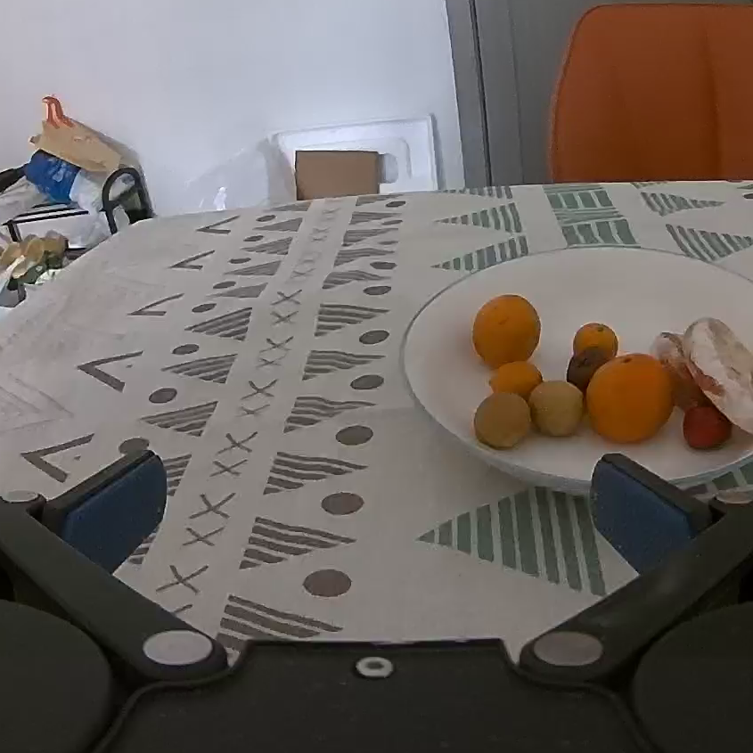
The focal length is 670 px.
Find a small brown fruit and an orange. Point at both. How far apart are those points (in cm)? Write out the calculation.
Small brown fruit: at (501, 418), depth ≈ 29.3 cm
Orange: at (630, 394), depth ≈ 28.0 cm
Difference across the image ≈ 5.8 cm
Depth difference = 29.3 - 28.0 = 1.3 cm
Total distance = √(difference across the image² + depth difference²) = √(5.8² + 1.3²) = 5.9 cm
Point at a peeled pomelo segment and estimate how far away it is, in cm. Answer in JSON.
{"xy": [719, 362], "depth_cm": 26.6}
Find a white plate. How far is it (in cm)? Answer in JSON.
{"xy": [640, 293], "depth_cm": 37.2}
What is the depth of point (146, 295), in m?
0.525
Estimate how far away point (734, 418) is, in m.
0.251
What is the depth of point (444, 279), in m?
0.466
